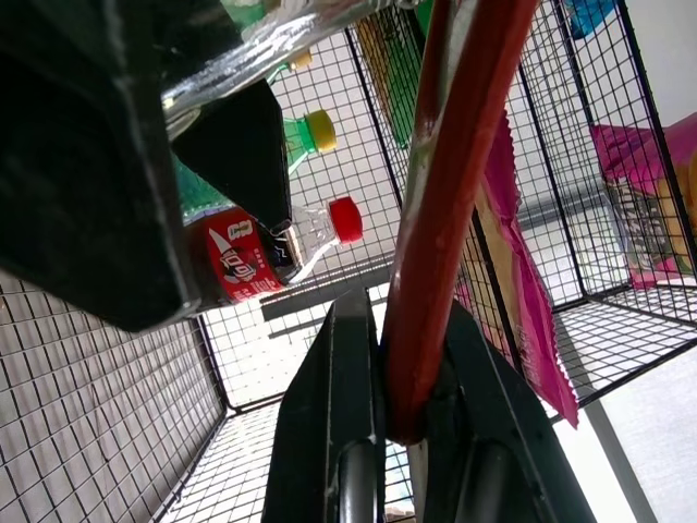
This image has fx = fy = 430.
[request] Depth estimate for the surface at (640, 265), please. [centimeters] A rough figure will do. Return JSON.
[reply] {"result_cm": 35}
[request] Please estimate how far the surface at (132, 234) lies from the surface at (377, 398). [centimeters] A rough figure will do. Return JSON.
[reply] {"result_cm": 4}
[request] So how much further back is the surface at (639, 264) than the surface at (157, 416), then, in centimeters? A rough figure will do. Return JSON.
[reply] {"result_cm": 9}
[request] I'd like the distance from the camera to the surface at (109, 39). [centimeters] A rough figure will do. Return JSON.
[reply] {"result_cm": 4}
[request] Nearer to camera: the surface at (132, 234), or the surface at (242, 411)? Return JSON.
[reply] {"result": "surface at (132, 234)"}
